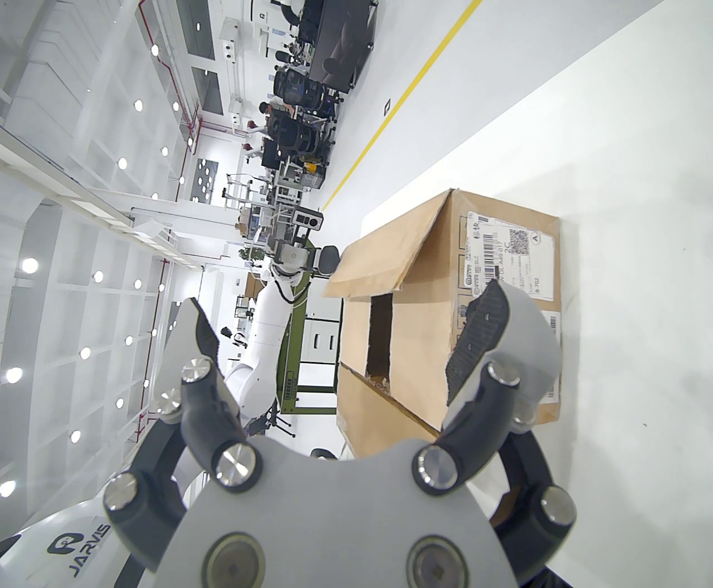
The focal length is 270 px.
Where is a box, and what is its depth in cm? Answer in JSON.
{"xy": [419, 313], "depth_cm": 28.5}
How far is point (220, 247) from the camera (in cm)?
649.8
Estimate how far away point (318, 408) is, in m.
1.05
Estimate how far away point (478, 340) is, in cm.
8.6
